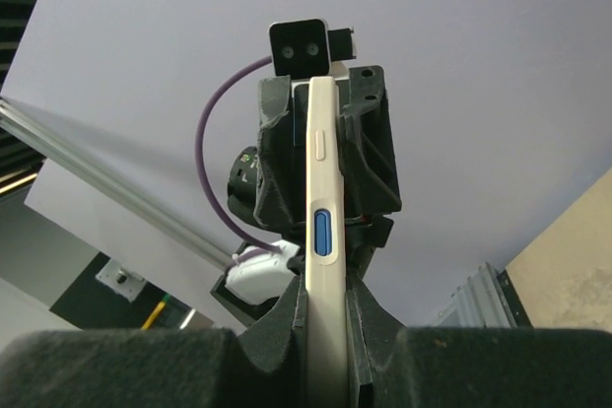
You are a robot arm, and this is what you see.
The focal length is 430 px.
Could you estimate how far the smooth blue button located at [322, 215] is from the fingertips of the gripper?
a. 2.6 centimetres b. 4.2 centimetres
a. 2.6 centimetres
